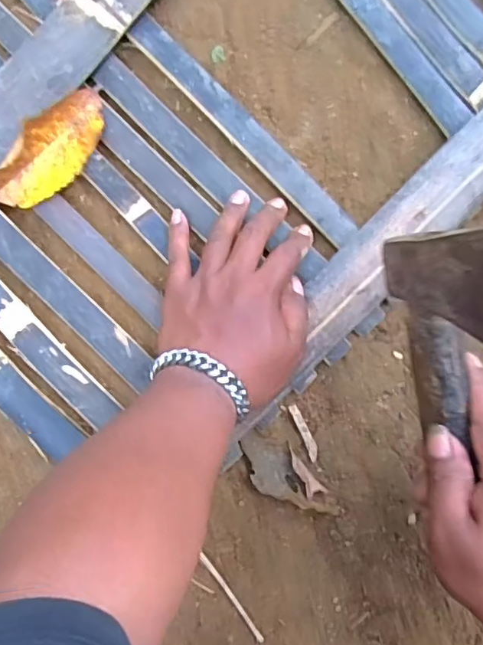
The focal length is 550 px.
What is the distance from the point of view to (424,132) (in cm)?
47.4

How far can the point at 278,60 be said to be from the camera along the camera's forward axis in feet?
1.544

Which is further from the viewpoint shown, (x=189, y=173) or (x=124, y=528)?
(x=189, y=173)

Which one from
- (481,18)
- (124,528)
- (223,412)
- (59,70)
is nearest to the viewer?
(124,528)

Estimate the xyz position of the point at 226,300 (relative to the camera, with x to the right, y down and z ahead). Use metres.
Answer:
(-0.011, -0.015, 0.390)

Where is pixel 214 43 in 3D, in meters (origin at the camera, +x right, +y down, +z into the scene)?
(-0.023, -0.224, 0.467)

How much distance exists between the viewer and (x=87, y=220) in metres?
0.443

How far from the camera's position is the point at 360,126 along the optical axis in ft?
1.542

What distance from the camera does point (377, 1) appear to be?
464 millimetres

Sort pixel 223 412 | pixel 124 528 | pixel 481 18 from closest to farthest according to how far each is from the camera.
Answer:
pixel 124 528 < pixel 223 412 < pixel 481 18

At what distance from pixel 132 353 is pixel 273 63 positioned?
260 mm

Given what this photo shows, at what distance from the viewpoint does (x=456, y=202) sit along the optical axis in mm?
444

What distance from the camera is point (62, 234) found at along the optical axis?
1.418 feet

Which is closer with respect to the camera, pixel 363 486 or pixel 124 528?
pixel 124 528

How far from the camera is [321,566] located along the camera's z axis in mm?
445

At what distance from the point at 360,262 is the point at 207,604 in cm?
30.1

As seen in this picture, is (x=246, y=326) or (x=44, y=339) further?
(x=44, y=339)

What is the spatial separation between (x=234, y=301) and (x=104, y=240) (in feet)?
0.410

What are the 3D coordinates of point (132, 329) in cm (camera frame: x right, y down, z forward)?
(-8.9, 0.6, 44.4)

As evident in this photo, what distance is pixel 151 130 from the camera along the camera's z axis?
1.473ft

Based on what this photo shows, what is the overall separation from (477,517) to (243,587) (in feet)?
0.675

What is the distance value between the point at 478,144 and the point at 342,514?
30.3cm

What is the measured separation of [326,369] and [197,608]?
224 mm
